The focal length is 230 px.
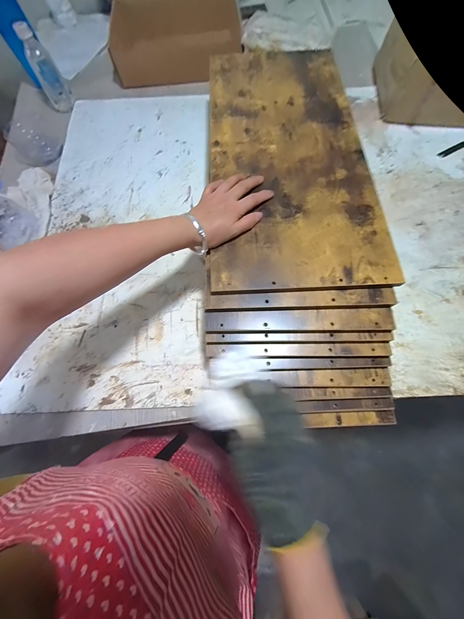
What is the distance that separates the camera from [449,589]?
936mm

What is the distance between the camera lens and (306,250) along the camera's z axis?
0.350 metres

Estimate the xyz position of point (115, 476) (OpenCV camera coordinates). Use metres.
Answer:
(-0.107, 0.153, 0.212)

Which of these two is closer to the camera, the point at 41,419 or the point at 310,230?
the point at 310,230

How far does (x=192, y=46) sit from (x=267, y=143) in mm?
670

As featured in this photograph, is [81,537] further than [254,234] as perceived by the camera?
No

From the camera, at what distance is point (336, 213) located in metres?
0.370

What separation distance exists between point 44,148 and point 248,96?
0.520 metres

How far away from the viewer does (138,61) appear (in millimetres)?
690

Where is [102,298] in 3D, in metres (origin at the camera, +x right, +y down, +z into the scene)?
(-0.260, -0.022, 0.465)

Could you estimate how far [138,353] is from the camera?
0.429 m

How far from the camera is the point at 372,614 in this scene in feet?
3.014

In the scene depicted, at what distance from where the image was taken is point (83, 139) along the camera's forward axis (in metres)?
0.610

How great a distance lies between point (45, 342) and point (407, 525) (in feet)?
5.068

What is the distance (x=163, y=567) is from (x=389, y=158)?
825 millimetres

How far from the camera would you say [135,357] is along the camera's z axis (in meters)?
0.426

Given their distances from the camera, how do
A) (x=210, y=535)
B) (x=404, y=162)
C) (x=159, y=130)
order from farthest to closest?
(x=159, y=130)
(x=404, y=162)
(x=210, y=535)

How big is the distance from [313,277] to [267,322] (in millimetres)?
93

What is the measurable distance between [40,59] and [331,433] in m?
1.744

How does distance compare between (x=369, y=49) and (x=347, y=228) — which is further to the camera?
(x=369, y=49)

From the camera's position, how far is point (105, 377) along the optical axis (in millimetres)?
415

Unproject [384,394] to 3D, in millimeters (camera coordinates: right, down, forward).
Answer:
(236, 132, 359)

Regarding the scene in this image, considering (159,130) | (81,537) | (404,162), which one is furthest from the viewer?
(159,130)
